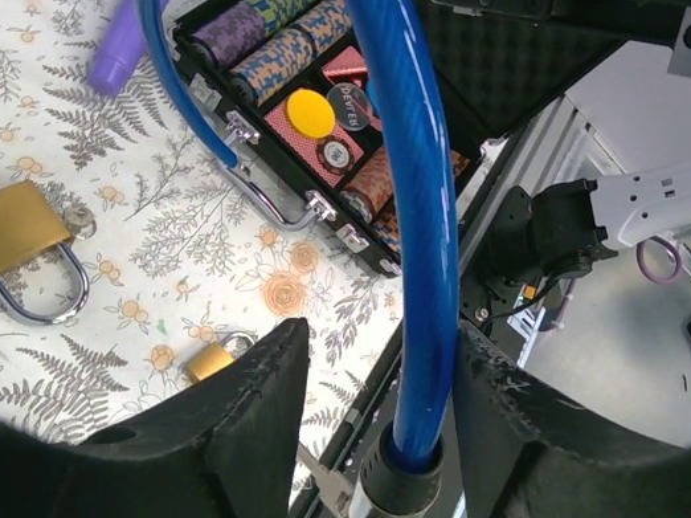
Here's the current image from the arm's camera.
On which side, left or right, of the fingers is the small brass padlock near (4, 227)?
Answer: left
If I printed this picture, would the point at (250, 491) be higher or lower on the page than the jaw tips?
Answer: lower
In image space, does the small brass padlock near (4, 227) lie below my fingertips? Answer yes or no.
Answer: no
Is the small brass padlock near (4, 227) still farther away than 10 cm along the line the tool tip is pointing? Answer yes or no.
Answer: yes
